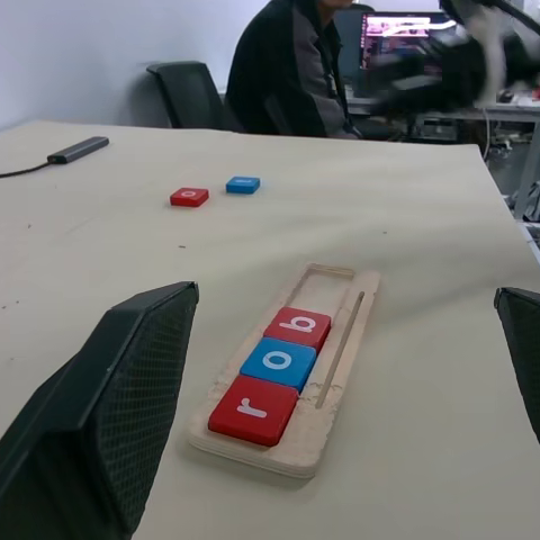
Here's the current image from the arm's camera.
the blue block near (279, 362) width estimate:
0.03 m
